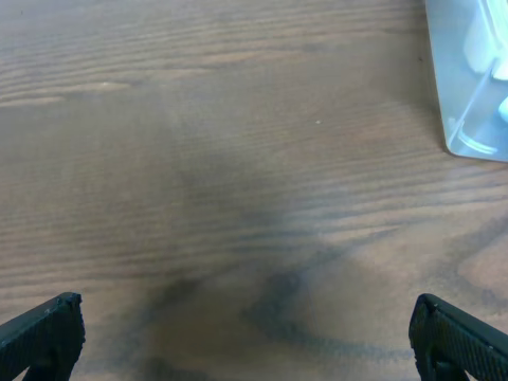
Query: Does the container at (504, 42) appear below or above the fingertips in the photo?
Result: The container at (504, 42) appears above the fingertips in the photo.
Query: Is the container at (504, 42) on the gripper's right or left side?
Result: Should be right.
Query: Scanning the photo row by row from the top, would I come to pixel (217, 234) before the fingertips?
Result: Yes.
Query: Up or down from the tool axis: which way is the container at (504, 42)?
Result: Move up.
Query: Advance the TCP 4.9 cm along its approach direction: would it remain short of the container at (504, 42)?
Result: Yes.
